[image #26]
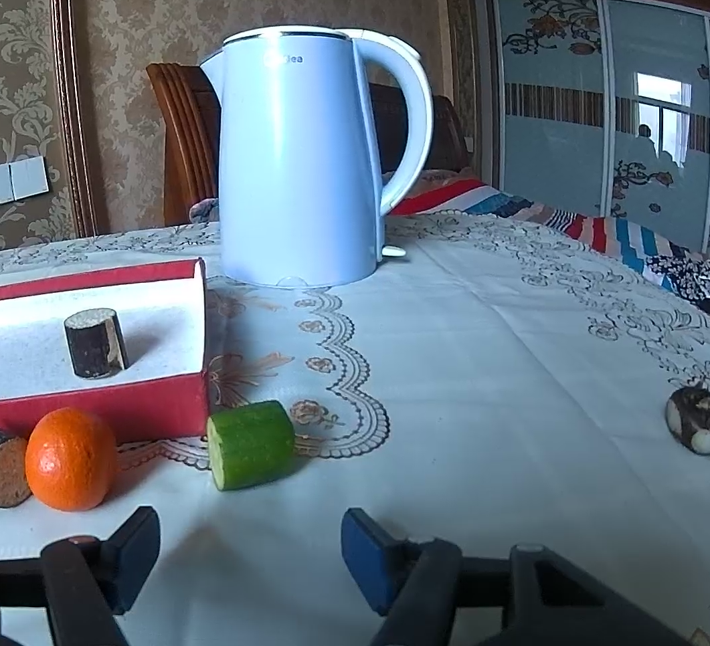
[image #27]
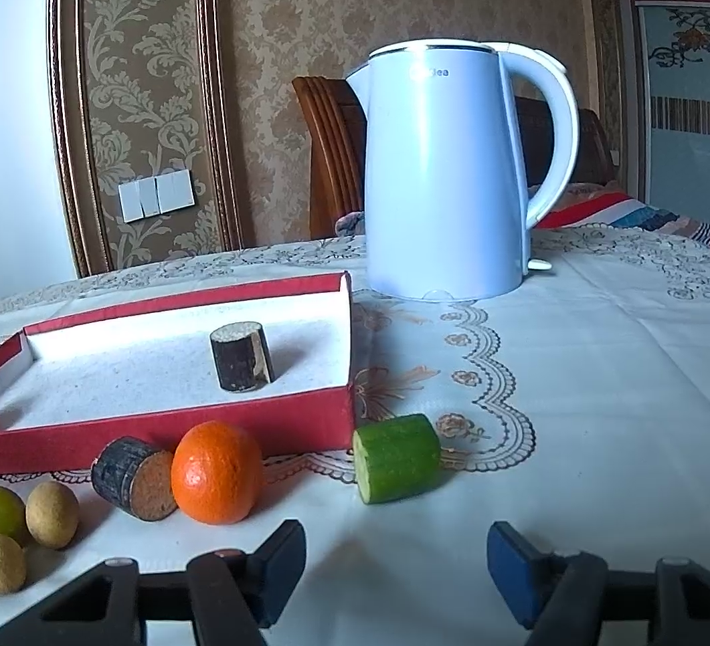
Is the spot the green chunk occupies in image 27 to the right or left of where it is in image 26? Right.
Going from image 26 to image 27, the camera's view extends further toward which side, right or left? Left.
